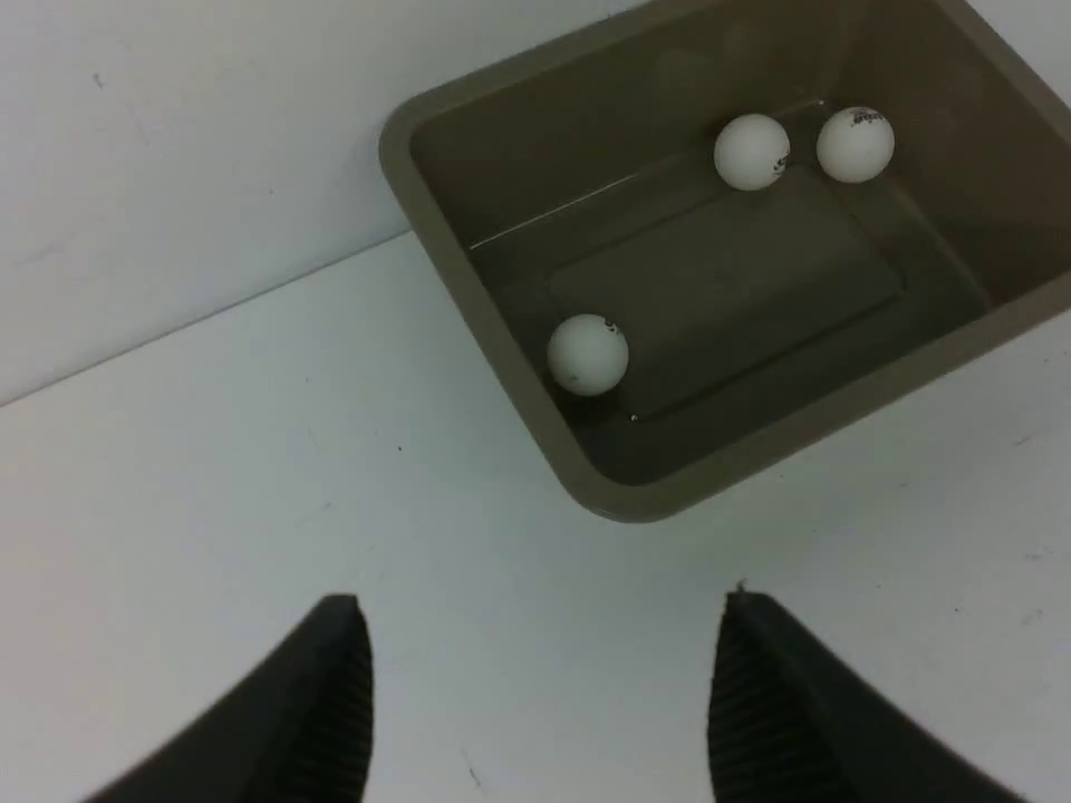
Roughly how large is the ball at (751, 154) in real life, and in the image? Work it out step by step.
Physical span ≈ 3.9 cm
Edges: (751, 114), (751, 190)
Span in the image = 190 − 114 = 76 px
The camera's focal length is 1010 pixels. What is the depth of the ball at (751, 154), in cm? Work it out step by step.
Distance from the camera = focal length × physical span / span in the image = 1010 × 3.9 / 76 = 51.8 cm
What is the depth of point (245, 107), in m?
0.410
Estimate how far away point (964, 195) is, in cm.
51.6
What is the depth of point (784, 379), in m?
0.508
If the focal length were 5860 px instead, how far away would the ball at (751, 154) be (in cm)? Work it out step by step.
Distance from the camera = focal length × physical span / span in the image = 5860 × 3.9 / 76 = 300.7 cm
